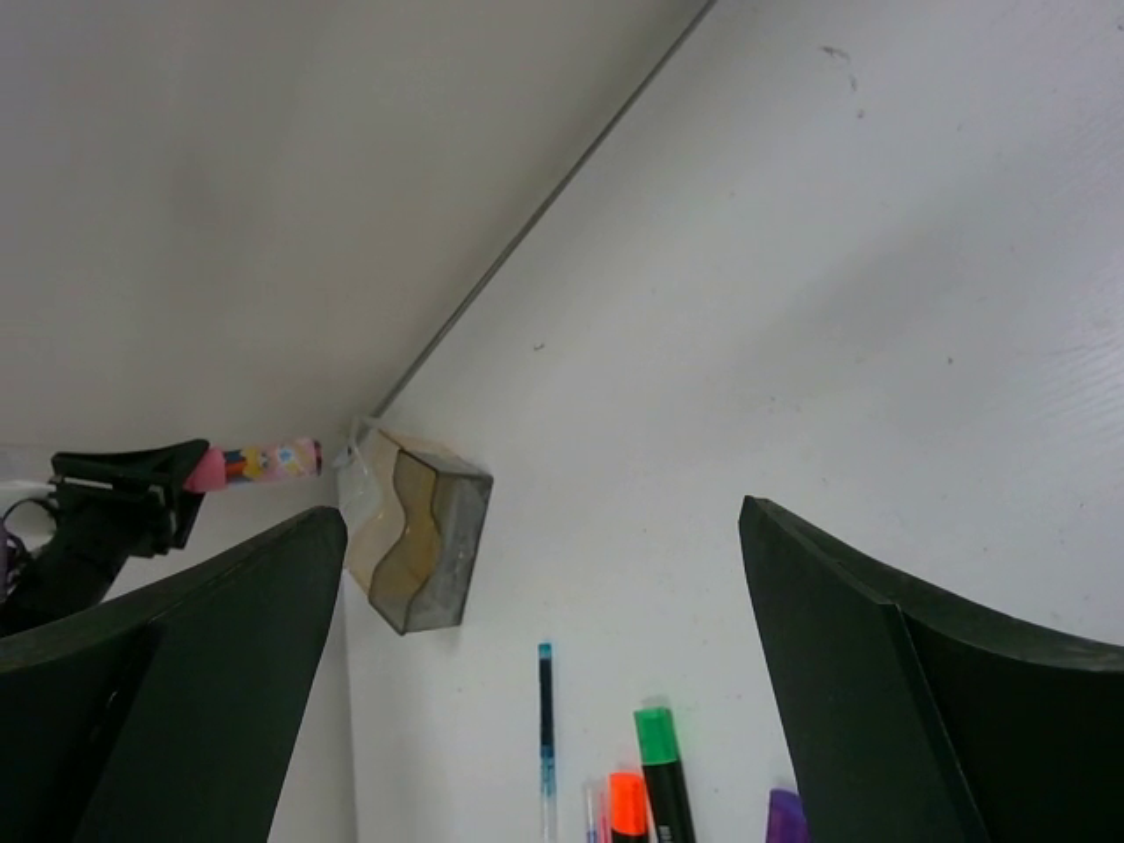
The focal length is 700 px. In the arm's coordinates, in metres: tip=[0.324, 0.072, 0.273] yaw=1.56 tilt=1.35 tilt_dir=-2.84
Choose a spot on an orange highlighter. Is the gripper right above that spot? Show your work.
Orange highlighter: at (626, 785)
Where the gripper would land: (1038, 574)
Error right in the picture: about -0.262 m
Error up in the picture: about -0.111 m
Picture right, in the arm's axes = (cos(yaw), sin(yaw)) = (cos(1.56), sin(1.56)) = (0.011, 1.000)
Picture up, in the arm's axes = (-sin(yaw), cos(yaw)) = (-1.000, 0.011)
Move = error right * picture right + error up * picture up = -0.262 * (0.011, 1.000) + (-0.111) * (-1.000, 0.011) = (0.108, -0.263) m
New position = tip + move = (0.324, 0.072) + (0.108, -0.263) = (0.432, -0.191) m
Distance to move = sqrt(0.108^2 + (-0.263)^2) = 0.284 m
Lined up (within 0.02 m)? 0.284 >= 0.02, so no
